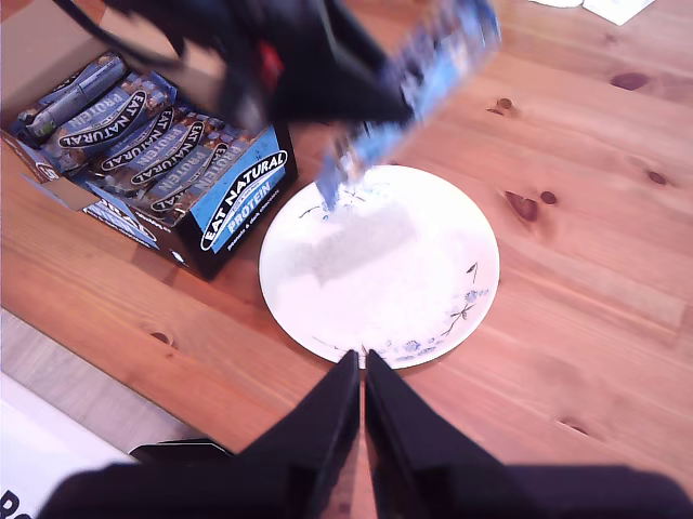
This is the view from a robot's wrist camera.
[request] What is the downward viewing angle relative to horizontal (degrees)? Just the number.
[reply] 59
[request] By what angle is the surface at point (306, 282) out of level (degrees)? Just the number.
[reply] 14
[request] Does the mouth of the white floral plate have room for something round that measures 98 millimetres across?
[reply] Yes.
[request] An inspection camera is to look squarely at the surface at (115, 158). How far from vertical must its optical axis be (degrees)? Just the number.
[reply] 5
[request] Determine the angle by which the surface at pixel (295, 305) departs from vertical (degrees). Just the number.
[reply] 54
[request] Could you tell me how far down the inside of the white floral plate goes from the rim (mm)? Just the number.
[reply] 29
